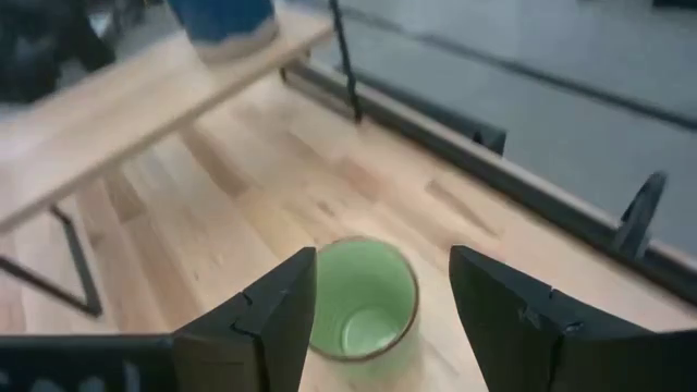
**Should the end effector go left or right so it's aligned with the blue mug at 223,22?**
left

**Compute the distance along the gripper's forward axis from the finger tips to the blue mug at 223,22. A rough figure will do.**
0.31 m

